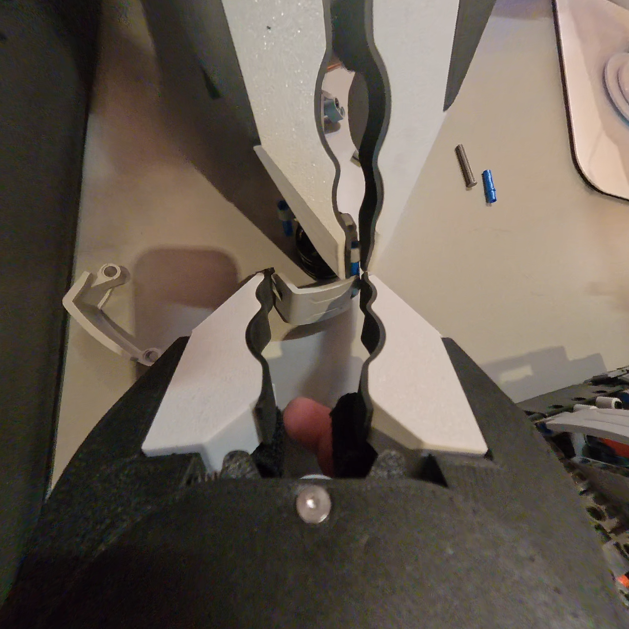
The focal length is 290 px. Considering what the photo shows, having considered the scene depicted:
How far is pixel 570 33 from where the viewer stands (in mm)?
253

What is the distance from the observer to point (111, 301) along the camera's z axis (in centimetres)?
13.6

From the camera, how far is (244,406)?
0.071 m

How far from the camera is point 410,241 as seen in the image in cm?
18.1

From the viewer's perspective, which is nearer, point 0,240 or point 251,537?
point 251,537

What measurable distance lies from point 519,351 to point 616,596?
0.168m

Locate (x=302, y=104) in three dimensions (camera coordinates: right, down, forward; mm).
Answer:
(-3, -62, 84)

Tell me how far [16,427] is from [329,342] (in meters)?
0.128

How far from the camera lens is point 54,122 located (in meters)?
0.129

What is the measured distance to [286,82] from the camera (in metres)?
0.080

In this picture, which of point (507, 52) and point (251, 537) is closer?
point (251, 537)

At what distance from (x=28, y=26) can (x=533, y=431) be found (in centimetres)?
24.2

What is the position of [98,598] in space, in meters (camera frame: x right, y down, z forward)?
(-0.029, 0.038, 0.042)

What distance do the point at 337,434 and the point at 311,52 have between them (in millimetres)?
129

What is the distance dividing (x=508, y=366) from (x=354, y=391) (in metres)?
0.104

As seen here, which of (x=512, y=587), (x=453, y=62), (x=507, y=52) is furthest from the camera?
(x=507, y=52)

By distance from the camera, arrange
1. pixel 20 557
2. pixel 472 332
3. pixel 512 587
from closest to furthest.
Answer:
1. pixel 512 587
2. pixel 20 557
3. pixel 472 332

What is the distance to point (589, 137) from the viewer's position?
0.236 meters

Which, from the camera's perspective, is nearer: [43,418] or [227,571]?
[227,571]

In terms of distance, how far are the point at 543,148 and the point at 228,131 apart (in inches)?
9.46

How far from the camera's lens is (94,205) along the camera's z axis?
141mm

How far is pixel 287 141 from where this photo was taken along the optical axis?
0.293 feet

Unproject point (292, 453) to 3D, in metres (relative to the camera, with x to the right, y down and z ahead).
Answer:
(-0.010, 0.066, 0.145)
